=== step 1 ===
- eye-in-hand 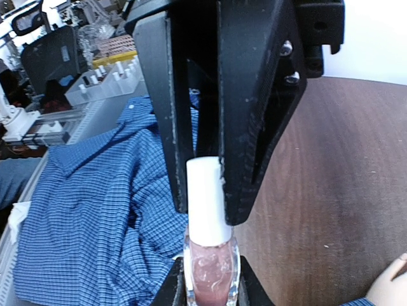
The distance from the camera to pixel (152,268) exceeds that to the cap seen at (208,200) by 19.1 centimeters.
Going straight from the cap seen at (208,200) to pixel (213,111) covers 5.2 centimeters.
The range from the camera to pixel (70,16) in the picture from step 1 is 263.1 centimeters.
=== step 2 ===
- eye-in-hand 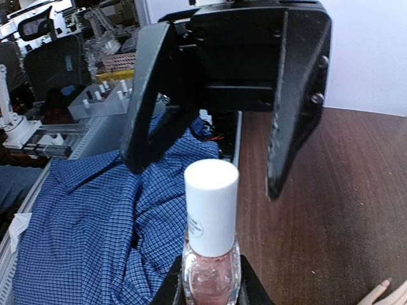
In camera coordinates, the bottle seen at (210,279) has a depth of 6.2 centimeters.
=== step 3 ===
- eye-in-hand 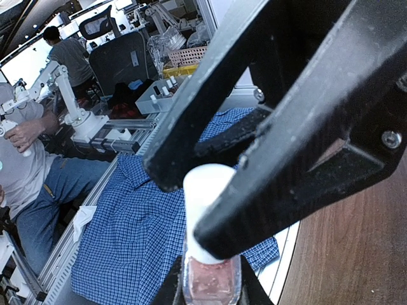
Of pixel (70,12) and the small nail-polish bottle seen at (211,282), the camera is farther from pixel (70,12).
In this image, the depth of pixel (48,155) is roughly 81.8 centimeters.
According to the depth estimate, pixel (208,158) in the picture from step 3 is 7.0 centimeters from the camera.
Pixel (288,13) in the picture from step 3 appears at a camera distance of 6.4 centimeters.
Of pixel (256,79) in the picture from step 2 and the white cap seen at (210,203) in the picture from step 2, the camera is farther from pixel (256,79) in the picture from step 2.
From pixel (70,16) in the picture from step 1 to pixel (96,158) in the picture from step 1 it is 373.5 centimeters.
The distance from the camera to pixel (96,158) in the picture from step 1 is 46.6 centimeters.
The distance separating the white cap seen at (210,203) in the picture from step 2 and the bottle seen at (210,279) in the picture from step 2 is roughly 2.9 centimeters.
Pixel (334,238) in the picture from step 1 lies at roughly 28.9 centimeters from the camera.
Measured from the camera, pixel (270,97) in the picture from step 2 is 12.4 centimeters away.
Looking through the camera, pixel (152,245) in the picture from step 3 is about 39.2 centimeters away.
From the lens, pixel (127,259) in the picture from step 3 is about 39.7 centimeters away.
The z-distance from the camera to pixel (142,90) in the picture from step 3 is 115.8 centimeters.
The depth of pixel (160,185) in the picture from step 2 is 41.8 centimeters.
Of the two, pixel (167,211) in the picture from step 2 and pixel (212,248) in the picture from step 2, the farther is pixel (167,211) in the picture from step 2.
